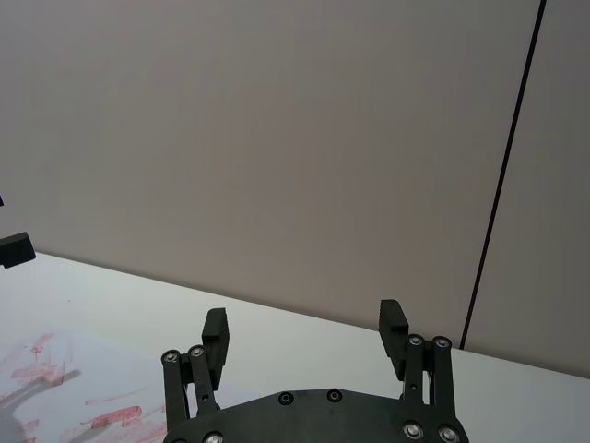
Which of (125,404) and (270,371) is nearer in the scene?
(125,404)

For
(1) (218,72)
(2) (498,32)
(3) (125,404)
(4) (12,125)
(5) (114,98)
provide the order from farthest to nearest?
(4) (12,125)
(5) (114,98)
(1) (218,72)
(2) (498,32)
(3) (125,404)

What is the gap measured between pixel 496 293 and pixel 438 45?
0.954 feet

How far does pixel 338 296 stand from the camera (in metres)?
0.487

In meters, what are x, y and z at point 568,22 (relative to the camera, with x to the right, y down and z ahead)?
(0.260, -0.191, 0.344)

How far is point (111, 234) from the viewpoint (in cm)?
56.6

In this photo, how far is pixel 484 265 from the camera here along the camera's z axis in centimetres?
42.7

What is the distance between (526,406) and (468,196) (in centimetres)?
22.3

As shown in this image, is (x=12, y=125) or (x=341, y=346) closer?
(x=341, y=346)

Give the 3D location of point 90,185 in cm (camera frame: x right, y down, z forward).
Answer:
(-31.7, -5.5, 55.4)

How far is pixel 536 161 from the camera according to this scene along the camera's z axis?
38.5 cm

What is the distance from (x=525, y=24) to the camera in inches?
13.91

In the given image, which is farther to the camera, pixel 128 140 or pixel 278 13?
pixel 128 140

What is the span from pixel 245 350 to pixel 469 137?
0.346 m

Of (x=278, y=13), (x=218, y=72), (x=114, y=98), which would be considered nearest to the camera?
(x=278, y=13)

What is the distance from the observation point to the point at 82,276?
0.548m

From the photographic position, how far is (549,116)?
0.371m

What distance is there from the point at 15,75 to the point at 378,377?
2.151 ft

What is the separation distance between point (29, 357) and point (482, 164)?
0.541 meters

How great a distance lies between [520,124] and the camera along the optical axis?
380 millimetres

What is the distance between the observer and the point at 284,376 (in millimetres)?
380

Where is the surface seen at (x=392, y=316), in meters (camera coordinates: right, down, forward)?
(0.041, 0.041, 0.155)

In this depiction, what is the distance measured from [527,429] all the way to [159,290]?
1.522 ft
